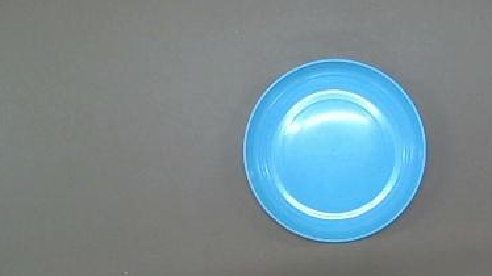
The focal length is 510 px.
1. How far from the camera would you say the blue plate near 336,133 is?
Its depth is about 22.4 in.
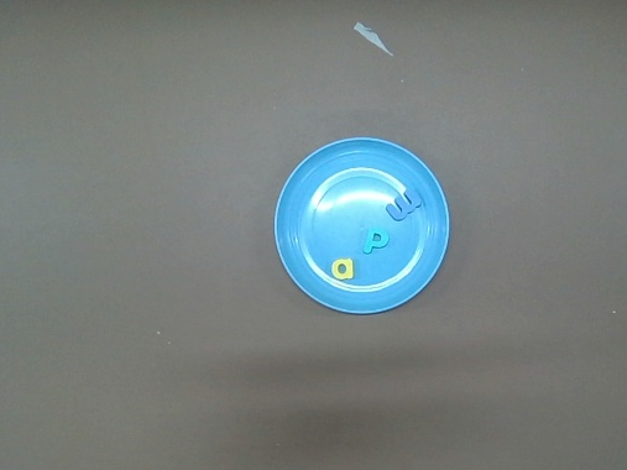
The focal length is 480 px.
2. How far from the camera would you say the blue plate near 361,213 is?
Its depth is about 22.0 in.
